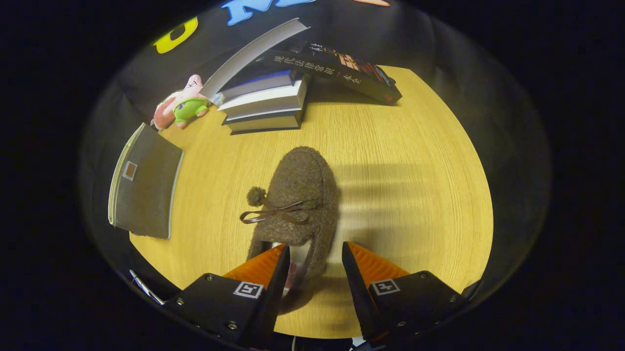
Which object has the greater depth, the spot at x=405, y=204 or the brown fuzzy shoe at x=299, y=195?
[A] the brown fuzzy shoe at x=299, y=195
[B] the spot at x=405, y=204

[B] the spot at x=405, y=204

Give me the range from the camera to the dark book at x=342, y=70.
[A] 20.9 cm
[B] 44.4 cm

[A] 20.9 cm

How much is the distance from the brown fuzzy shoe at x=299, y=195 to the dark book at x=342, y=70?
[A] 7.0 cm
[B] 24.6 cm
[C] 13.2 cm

[B] 24.6 cm

